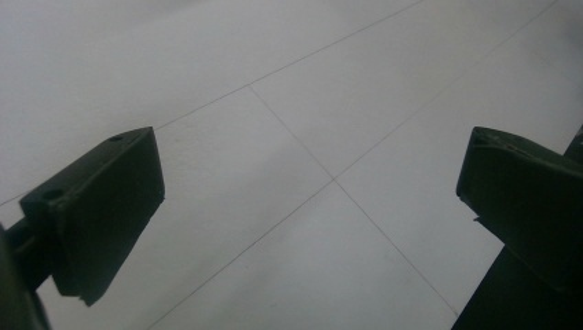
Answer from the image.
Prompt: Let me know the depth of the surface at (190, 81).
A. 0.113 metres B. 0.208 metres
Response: B

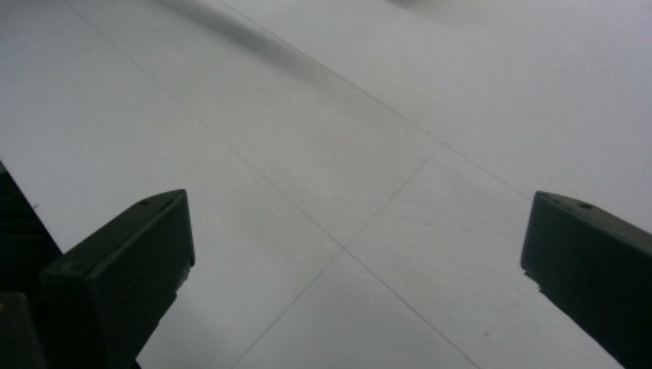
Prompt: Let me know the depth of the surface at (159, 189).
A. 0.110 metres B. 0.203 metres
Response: B

